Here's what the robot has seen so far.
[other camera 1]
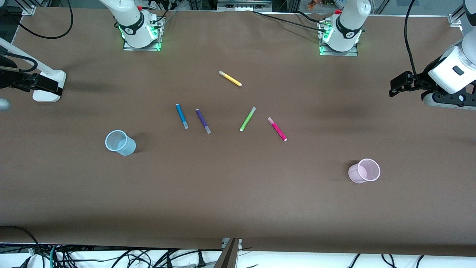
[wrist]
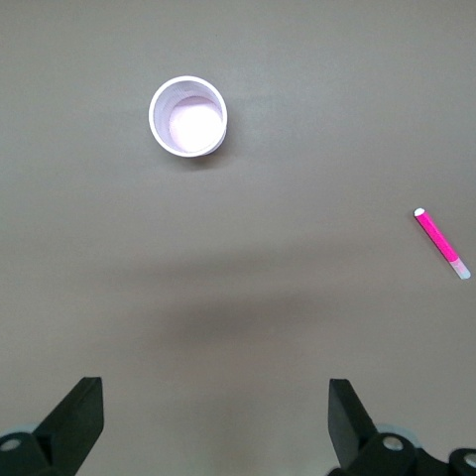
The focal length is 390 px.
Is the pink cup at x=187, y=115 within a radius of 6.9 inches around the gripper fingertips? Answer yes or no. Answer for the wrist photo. no
